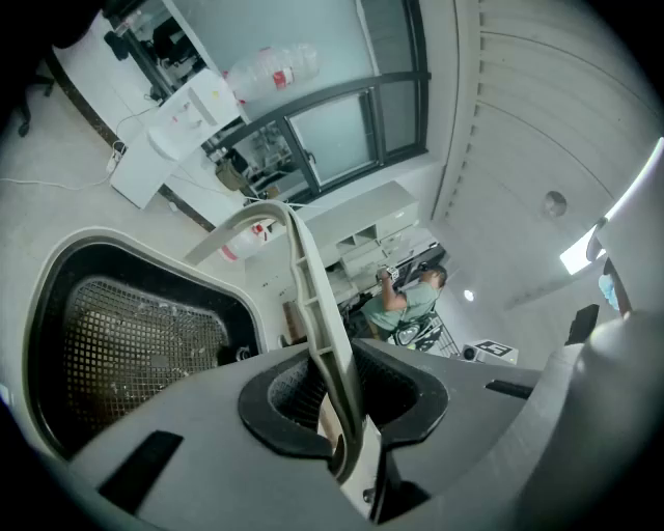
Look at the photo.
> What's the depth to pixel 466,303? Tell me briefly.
2.72 m, roughly.
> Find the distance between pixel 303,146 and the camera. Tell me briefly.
1.24 m, roughly.
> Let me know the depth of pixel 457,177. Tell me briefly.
Looks like 1.61 m.
